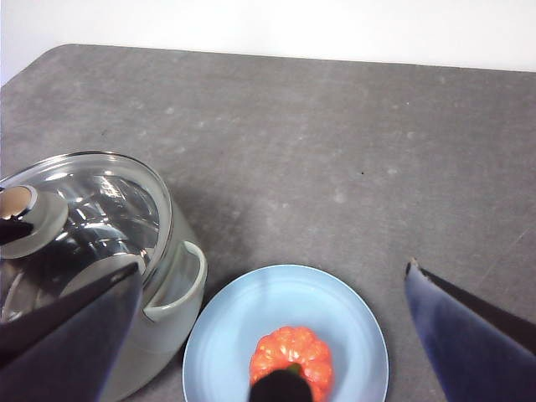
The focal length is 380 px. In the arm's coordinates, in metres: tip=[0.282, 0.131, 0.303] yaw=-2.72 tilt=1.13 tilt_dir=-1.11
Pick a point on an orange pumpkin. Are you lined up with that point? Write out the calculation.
Orange pumpkin: at (287, 347)
Going straight down, the gripper lands at: (290, 387)
Gap right in the image ≈ -0.005 m
Gap up in the image ≈ 0.067 m
Image right, in the arm's axes = (cos(yaw), sin(yaw)) = (cos(-2.72), sin(-2.72)) = (-0.912, -0.409)
Image up, in the arm's axes = (-sin(yaw), cos(yaw)) = (0.409, -0.912)
Move = gap right × image right + gap up × image up = -0.005 × (-0.912, -0.409) + 0.067 × (0.409, -0.912) = (0.032, -0.059) m
Target = tip + move = (0.282, 0.131) + (0.032, -0.059) = (0.314, 0.072) m
Length of the move = √(0.032² + (-0.059)²) = 0.067 m
Lined up (within 0.02 m)? 0.067 ≥ 0.02, so no
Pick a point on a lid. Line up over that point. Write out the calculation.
Lid: at (85, 213)
Going straight down, the gripper lands at: (290, 387)
Gap right in the image ≈ -0.236 m
Gap up in the image ≈ 0.217 m
Image right, in the arm's axes = (cos(yaw), sin(yaw)) = (cos(-2.72), sin(-2.72)) = (-0.912, -0.409)
Image up, in the arm's axes = (-sin(yaw), cos(yaw)) = (0.409, -0.912)
Move = gap right × image right + gap up × image up = -0.236 × (-0.912, -0.409) + 0.217 × (0.409, -0.912) = (0.304, -0.101) m
Target = tip + move = (0.282, 0.131) + (0.304, -0.101) = (0.586, 0.030) m
Length of the move = √(0.304² + (-0.101)²) = 0.320 m
Lined up before the move (within 0.02 m)? 0.320 ≥ 0.02, so no
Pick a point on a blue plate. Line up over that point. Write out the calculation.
Blue plate: at (270, 297)
Going straight down, the gripper lands at: (290, 387)
Gap right in the image ≈ -0.025 m
Gap up in the image ≈ 0.144 m
Image right, in the arm's axes = (cos(yaw), sin(yaw)) = (cos(-2.72), sin(-2.72)) = (-0.912, -0.409)
Image up, in the arm's axes = (-sin(yaw), cos(yaw)) = (0.409, -0.912)
Move = gap right × image right + gap up × image up = -0.025 × (-0.912, -0.409) + 0.144 × (0.409, -0.912) = (0.082, -0.121) m
Target = tip + move = (0.282, 0.131) + (0.082, -0.121) = (0.364, 0.010) m
Length of the move = √(0.082² + (-0.121)²) = 0.146 m
Lined up before the move (within 0.02 m)? 0.146 ≥ 0.02, so no
